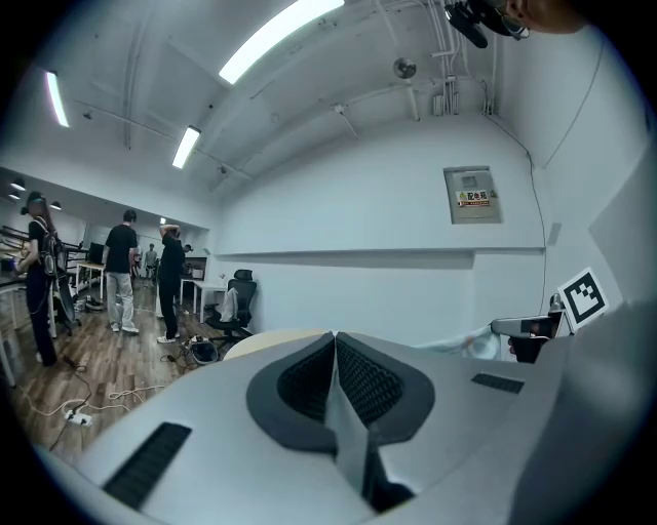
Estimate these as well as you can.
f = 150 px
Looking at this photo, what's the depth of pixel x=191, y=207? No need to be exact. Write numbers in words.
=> Two hundred seventy-eight centimetres
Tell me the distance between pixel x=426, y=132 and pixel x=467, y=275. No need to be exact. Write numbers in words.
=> One hundred fifty-one centimetres
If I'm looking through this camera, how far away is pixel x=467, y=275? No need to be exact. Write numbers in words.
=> One hundred six centimetres
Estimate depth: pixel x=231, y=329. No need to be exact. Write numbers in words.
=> One hundred seventy-two centimetres
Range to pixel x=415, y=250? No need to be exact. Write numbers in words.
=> One hundred twenty-nine centimetres
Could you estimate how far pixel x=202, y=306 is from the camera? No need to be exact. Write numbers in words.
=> Two hundred forty centimetres
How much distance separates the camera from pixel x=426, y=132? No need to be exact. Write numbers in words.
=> One hundred twenty-one centimetres
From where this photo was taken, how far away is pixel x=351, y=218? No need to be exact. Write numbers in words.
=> One hundred fifty-three centimetres
